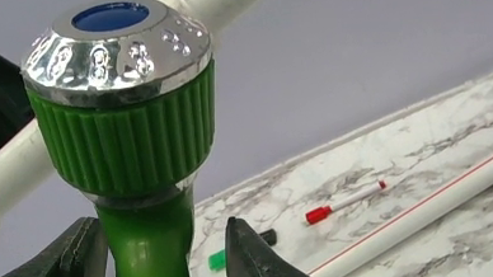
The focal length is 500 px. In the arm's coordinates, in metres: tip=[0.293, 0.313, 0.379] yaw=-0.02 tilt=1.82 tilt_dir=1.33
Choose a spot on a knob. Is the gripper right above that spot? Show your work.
Knob: pixel (117, 75)
Going straight down, the gripper lands: below the picture
Gap right in the picture: about 0.036 m
Gap up in the picture: about -0.028 m (measured parallel to the ground, though from here the point appears above the landing spot)
Picture right, in the arm's axes = (cos(yaw), sin(yaw)) = (cos(-0.02), sin(-0.02)) = (1.000, -0.020)
Picture up, in the arm's axes = (-sin(yaw), cos(yaw)) = (0.020, 1.000)
Move = gap right * picture right + gap up * picture up = 0.036 * (1.000, -0.020) + (-0.028) * (0.020, 1.000) = (0.035, -0.029) m
Goal = tip + move = (0.293, 0.313) + (0.035, -0.029) = (0.328, 0.284) m
Length of the move = sqrt(0.035^2 + (-0.029)^2) = 0.045 m
Lined up (within 0.02 m)? 0.045 >= 0.02, so no
